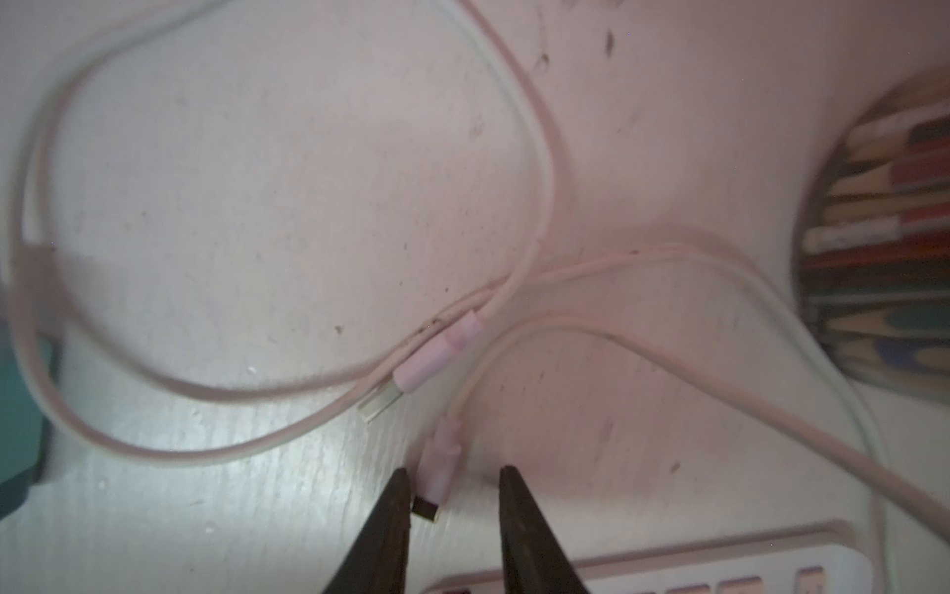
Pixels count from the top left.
Is the power strip left or right of the robot hand?

right

Is the power strip higher or lower than the gripper's aim point in the wrist camera, and by what distance? Give it in cm.

3.2 down

